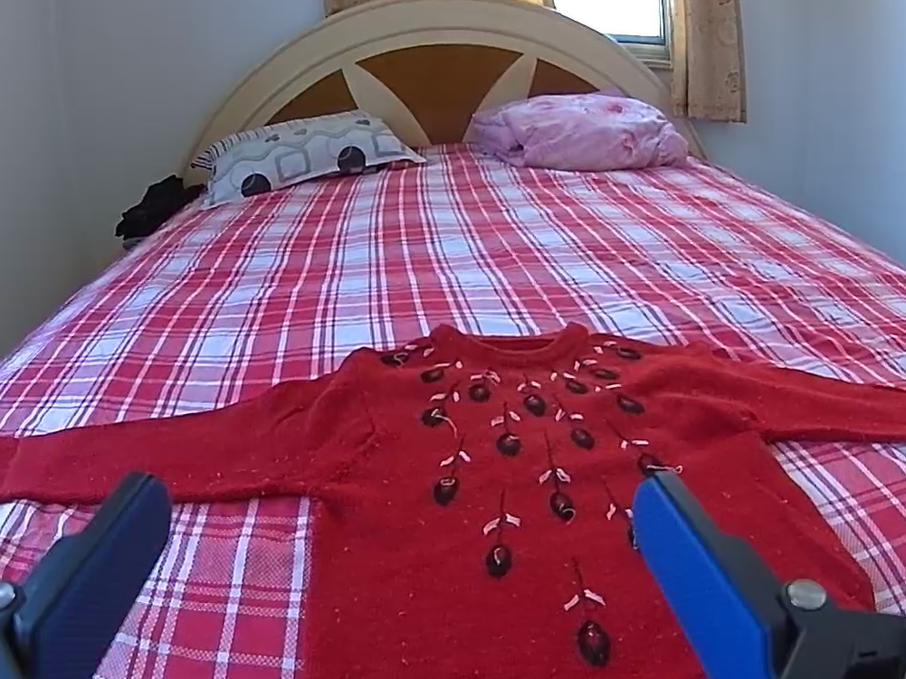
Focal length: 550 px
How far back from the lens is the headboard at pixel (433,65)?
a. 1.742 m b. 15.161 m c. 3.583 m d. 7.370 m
a
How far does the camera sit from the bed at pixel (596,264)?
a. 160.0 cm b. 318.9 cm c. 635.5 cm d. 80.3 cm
d
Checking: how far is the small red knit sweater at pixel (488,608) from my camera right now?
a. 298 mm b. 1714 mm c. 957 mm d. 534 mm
a
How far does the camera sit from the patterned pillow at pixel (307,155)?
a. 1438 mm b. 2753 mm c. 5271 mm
a
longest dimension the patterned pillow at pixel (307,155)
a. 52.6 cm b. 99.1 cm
a
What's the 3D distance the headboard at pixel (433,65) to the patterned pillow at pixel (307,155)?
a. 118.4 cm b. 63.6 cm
b
